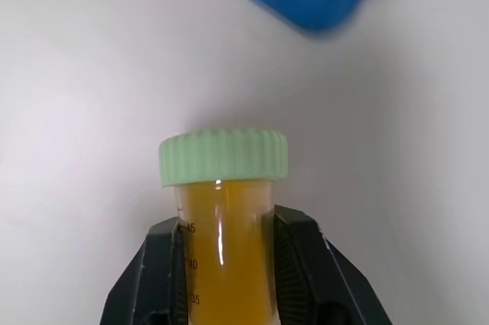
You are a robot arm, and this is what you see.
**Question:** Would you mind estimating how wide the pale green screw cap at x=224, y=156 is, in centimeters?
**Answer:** The pale green screw cap at x=224, y=156: about 1.2 cm.

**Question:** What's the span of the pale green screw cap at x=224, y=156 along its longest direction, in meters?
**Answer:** around 0.033 m

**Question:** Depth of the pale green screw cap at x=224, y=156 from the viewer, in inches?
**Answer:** Somewhere near 3.2 in.

